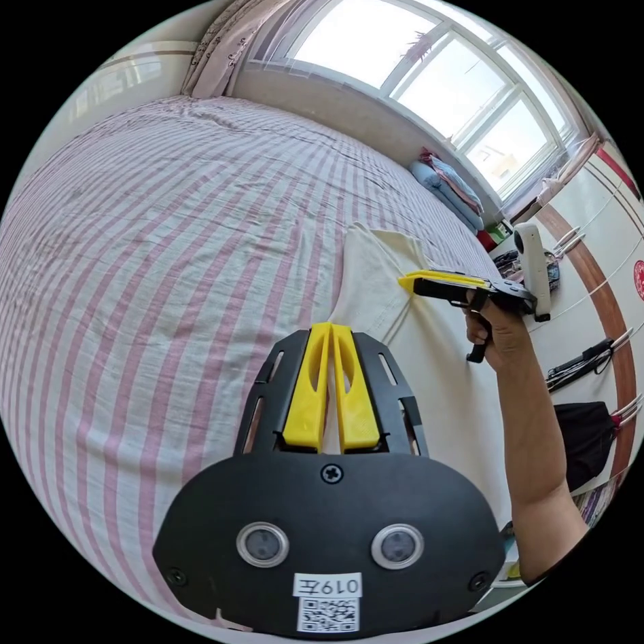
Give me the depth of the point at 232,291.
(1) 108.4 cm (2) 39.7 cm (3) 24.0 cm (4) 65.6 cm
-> (3)
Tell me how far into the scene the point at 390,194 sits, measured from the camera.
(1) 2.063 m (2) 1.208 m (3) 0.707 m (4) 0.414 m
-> (3)
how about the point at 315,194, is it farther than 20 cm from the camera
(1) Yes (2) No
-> (1)
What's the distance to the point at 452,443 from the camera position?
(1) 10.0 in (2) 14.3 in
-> (1)
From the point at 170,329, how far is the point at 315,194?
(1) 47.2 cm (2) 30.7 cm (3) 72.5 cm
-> (1)
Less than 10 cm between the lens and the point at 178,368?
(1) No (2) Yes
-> (1)
